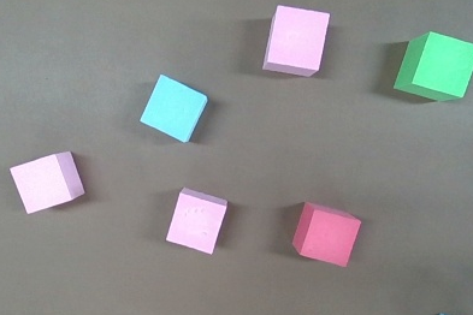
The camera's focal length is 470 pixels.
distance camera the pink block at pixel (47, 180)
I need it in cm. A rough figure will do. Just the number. 57
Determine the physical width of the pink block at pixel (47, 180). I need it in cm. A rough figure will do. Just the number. 8
